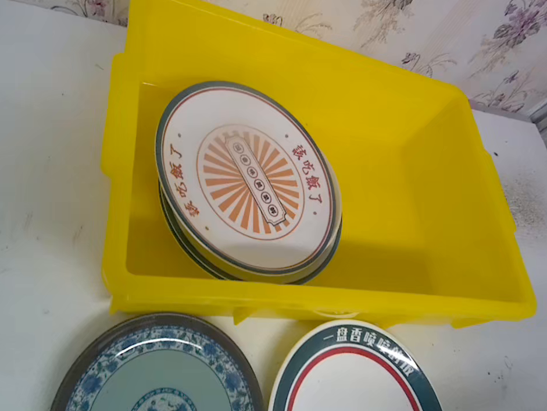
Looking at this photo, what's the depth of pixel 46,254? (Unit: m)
Roughly 0.291 meters.
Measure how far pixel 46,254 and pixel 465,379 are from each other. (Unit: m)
Approximately 0.417 meters.
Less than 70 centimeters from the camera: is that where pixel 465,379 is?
yep
